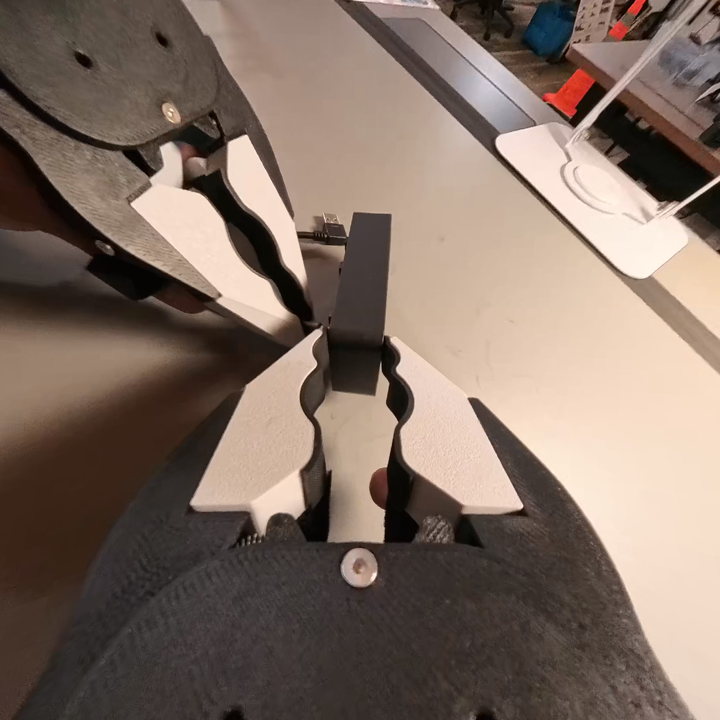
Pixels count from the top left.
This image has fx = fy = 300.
Could you estimate how far the hub seen at column 364, row 284 is from the camera? (Unit: cm) No need to be exact. Say it as you would aloud.
Answer:
fifteen centimetres
Could you estimate how far point column 483, row 52 is from the camera? (Unit: cm) No need to be exact. Say it as you would aloud.
Answer:
forty-six centimetres
Could you estimate how far point column 412, row 64 is from the camera? (Unit: cm) No need to be exact. Say it as you would aloud.
Answer:
thirty-nine centimetres
Could you estimate how far point column 700, row 288 is from the camera? (Unit: cm) No need to be exact. Say it as you would aloud.
Answer:
thirty-three centimetres
Could you estimate how far point column 383, row 318 is from the camera? (Unit: cm) No need to be exact. Say it as you would aloud.
Answer:
thirteen centimetres
Could you estimate how far point column 24, row 598 is from the camera? (Unit: cm) No need to be exact. Say it as you would aloud.
Answer:
twelve centimetres
Along the viewing direction, how far away is point column 129, row 188? (Unit: cm) No need to be exact. Say it as you would aloud.
Answer:
ten centimetres
Depth to point column 645, row 342, please. (Unit: cm) No need to be exact. Say it as you would aloud.
Answer:
twenty-seven centimetres
